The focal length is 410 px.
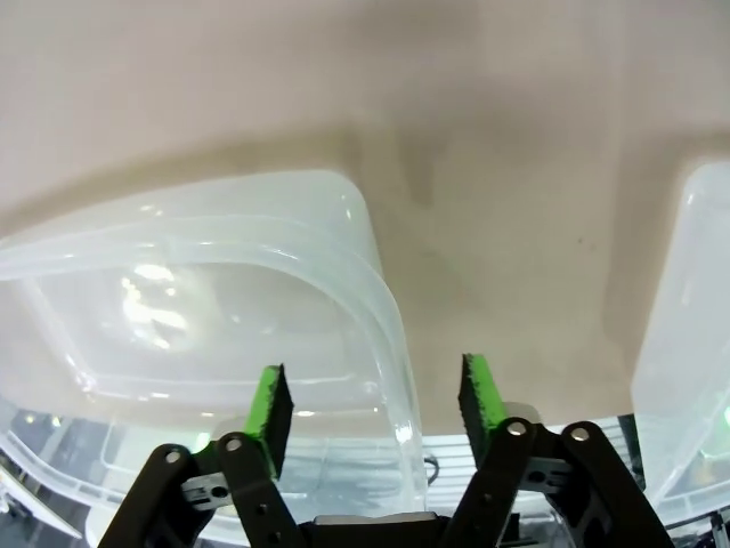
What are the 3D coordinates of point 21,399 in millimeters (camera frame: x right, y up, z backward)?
(-418, -142, -363)

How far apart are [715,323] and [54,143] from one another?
0.42 metres

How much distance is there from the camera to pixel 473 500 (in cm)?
7.8

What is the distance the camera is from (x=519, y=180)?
0.17 meters

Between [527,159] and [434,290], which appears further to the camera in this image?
[434,290]

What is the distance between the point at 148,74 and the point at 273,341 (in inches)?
6.35

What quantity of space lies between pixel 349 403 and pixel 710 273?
0.24 metres

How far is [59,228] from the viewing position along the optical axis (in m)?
0.21

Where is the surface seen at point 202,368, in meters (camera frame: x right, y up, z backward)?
(-0.111, -0.058, -0.264)

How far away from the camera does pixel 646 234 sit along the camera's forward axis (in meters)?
0.17

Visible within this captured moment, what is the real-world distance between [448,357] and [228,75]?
186mm

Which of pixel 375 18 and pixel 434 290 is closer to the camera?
pixel 375 18

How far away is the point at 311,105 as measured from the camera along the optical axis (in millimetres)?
160

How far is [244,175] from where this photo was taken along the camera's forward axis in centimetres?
18.0

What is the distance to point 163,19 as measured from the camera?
0.457ft

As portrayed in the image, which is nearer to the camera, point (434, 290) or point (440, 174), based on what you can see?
point (440, 174)

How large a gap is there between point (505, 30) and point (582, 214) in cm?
9.0

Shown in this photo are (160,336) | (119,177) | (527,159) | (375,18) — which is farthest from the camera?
(160,336)

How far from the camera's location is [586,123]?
149mm

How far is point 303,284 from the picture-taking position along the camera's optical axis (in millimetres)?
213

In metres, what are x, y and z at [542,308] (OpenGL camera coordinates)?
(0.094, -0.014, -0.207)

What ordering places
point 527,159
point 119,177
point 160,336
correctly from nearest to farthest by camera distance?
point 527,159
point 119,177
point 160,336

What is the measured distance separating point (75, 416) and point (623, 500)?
0.47m
